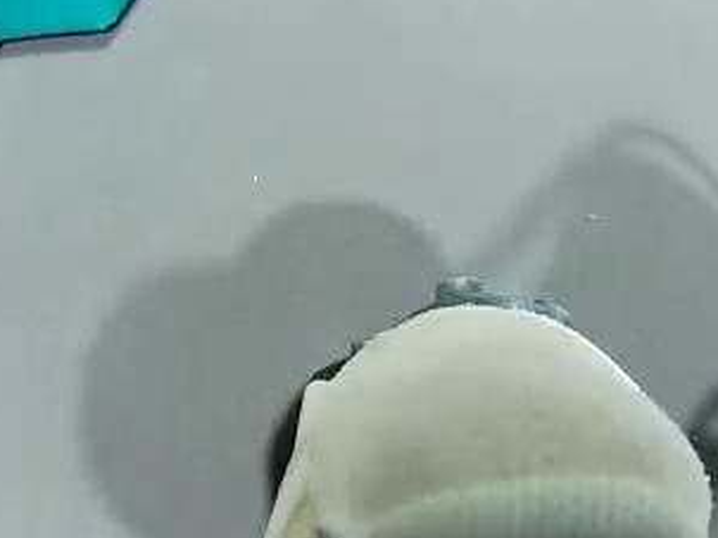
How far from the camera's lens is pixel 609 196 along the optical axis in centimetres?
17.3

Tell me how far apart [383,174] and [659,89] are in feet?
0.434

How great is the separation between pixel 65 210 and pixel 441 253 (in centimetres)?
15.0

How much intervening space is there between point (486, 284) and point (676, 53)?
15.9 cm

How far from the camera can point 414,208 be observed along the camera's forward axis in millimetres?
174

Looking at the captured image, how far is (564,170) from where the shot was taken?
17.6 centimetres

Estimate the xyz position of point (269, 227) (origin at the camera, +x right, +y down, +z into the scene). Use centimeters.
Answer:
(-3.1, -1.5, 17.4)

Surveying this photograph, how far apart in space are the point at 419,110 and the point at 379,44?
3.8 cm

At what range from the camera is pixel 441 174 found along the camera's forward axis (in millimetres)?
177

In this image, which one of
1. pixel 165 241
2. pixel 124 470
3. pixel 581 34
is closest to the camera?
pixel 124 470

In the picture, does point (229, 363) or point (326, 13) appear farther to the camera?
point (326, 13)

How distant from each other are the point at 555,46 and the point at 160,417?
8.39 inches

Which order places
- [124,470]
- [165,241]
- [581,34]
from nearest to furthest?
[124,470]
[165,241]
[581,34]

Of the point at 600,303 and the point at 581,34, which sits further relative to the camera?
the point at 581,34

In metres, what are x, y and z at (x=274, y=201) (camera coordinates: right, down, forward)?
(-0.030, -0.024, 0.177)

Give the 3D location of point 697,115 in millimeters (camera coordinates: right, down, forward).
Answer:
(147, -76, 184)

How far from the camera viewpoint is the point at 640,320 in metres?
0.159

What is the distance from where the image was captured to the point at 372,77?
19.1 cm

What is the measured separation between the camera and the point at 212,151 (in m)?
0.184

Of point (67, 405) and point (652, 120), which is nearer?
point (67, 405)

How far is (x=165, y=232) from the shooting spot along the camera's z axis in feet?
0.576

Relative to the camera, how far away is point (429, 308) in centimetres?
16.3

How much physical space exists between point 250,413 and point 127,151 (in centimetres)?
11.5
